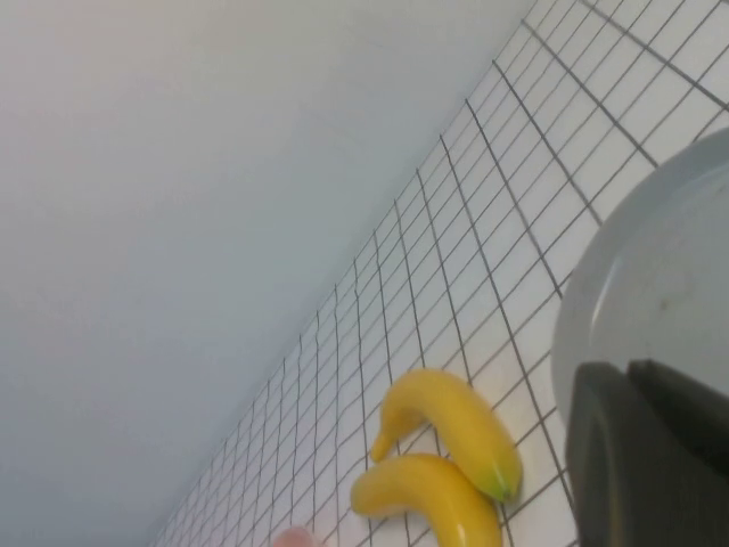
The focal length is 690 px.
<question>Give me the depth of the grey plate near (649, 285). Measure in millimeters.</question>
<answer>~375 mm</answer>
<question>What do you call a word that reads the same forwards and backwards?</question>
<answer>A palindrome</answer>
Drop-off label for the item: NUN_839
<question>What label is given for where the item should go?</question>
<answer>The item should go to the spot labelled NUN_839.</answer>
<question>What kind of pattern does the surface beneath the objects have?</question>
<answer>The surface is white with a grid of dark lines.</answer>
<question>What's the distance to the spot at (101, 409) from the camera position? Measure in millimeters.</question>
<answer>~951 mm</answer>
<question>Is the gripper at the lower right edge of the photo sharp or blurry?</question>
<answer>Blurry</answer>
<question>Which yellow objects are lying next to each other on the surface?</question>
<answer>Two bananas</answer>
